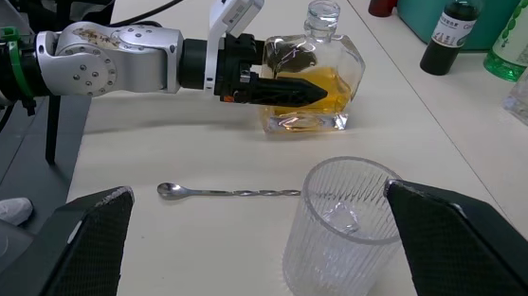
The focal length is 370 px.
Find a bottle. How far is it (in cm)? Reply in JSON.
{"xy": [464, 8], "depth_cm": 43.1}
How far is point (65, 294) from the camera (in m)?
0.063
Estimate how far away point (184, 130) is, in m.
0.397
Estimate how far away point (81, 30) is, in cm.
33.1
